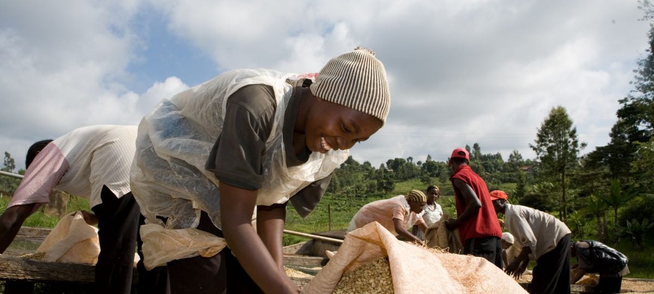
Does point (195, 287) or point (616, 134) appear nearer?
point (195, 287)

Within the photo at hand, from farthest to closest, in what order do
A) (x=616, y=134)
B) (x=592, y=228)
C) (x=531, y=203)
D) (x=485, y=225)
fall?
1. (x=616, y=134)
2. (x=531, y=203)
3. (x=592, y=228)
4. (x=485, y=225)

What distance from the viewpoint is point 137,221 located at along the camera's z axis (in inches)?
111

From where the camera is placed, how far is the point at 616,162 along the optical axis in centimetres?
2381

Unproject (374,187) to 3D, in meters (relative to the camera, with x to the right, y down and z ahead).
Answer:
(3.19, 2.71, 32.00)

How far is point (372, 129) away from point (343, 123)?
10 cm

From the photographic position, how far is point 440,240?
4520mm

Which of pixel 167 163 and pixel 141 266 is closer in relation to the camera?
pixel 167 163

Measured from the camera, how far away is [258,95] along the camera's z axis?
4.80ft

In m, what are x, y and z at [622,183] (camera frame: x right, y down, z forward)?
(13.88, 1.70, 22.47)

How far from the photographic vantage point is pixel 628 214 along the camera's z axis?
55.8ft

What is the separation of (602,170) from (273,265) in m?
24.8

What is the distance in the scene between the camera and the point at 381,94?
1.47m

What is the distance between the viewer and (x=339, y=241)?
250 inches

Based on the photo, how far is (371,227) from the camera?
1622mm

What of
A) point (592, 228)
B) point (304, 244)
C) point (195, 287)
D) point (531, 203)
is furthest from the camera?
point (531, 203)

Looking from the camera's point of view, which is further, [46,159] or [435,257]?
[46,159]

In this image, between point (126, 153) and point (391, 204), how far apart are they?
13.3 ft

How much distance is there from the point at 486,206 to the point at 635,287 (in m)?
3.22

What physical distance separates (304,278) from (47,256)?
1757mm

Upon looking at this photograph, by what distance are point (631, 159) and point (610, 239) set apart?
10.3 metres

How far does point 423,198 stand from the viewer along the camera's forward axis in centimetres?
638

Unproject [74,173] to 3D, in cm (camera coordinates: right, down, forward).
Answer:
(-151, 16, 287)
